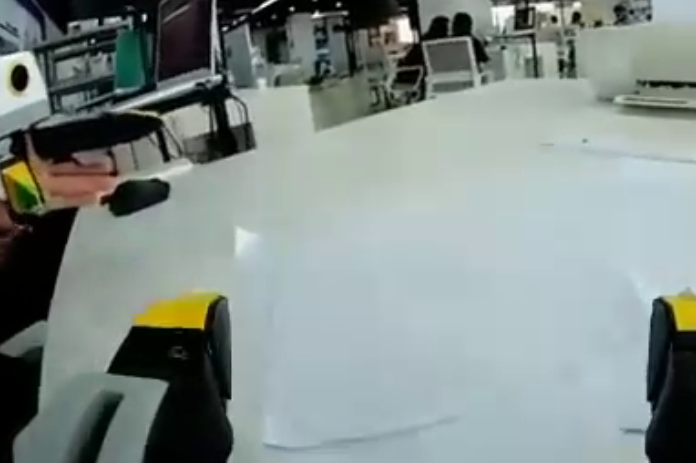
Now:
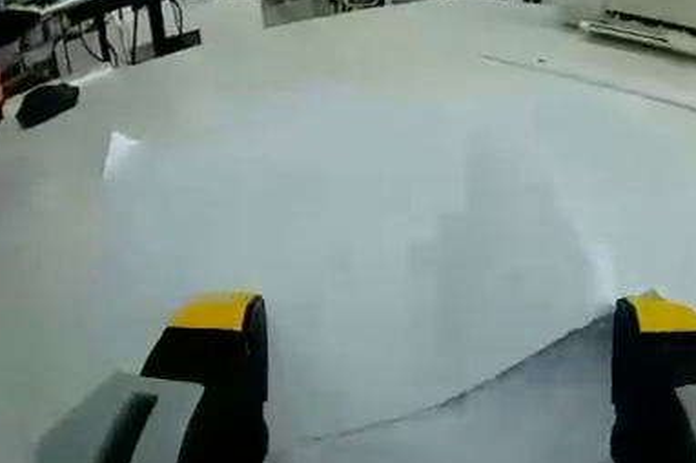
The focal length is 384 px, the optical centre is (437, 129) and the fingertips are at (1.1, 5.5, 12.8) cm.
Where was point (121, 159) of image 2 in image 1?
[244, 250]
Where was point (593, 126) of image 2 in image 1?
[632, 193]
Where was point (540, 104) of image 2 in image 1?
[588, 181]
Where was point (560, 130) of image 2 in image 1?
[606, 200]
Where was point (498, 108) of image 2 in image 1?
[554, 189]
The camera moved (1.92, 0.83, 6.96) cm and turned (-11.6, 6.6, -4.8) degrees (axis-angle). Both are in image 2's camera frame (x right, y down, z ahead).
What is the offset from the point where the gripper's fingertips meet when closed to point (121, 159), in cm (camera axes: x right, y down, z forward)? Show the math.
In image 1: (244, 250)
Lens distortion: too large to triangulate
Depth by eye ≈ 20.5 cm
Right of the camera ≈ -22.7 cm
Down from the camera ≈ 2.2 cm
From the fingertips = (right, down, depth) − fingertips = (-22.7, 2.2, 20.5) − (1.1, 5.5, 12.8) = (-23.8, -3.3, 7.7) cm
If I closed now, would that point be between the fingertips? no
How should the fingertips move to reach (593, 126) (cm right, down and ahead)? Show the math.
In image 1: (632, 193)
Lens distortion: too large to triangulate
Depth by eye ≈ 25.8 cm
Right of the camera ≈ 11.0 cm
Down from the camera ≈ -0.2 cm
From the fingertips = (right, down, depth) − fingertips = (11.0, -0.2, 25.8) − (1.1, 5.5, 12.8) = (9.9, -5.7, 13.0) cm
If I closed now, would that point be between the fingertips? no
